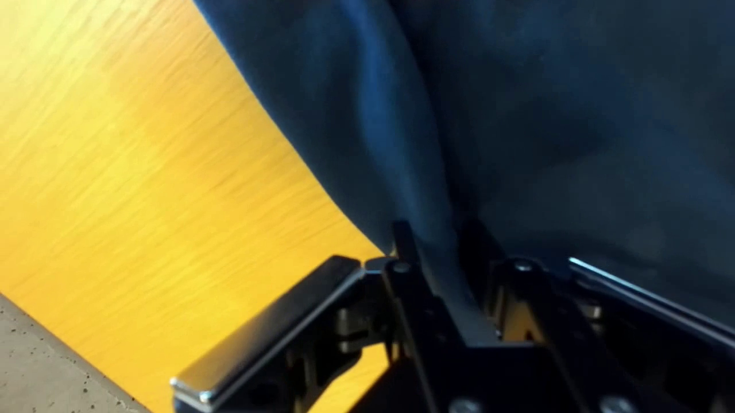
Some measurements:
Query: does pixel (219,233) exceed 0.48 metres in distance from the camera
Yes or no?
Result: no
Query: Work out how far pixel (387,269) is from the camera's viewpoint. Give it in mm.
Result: 121 millimetres
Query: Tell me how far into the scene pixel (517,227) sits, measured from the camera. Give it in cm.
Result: 17.3 centimetres
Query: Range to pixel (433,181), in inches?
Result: 6.4 inches
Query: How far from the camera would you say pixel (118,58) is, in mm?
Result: 170 millimetres
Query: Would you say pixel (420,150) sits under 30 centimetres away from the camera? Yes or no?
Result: yes
